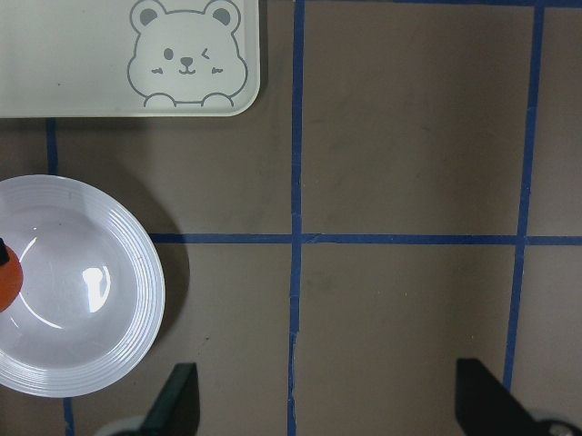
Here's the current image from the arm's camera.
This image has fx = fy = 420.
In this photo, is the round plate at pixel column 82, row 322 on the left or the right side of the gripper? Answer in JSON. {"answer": "left"}
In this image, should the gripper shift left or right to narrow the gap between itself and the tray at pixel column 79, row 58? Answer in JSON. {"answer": "left"}
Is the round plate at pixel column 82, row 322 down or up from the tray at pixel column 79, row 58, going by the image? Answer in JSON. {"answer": "down"}
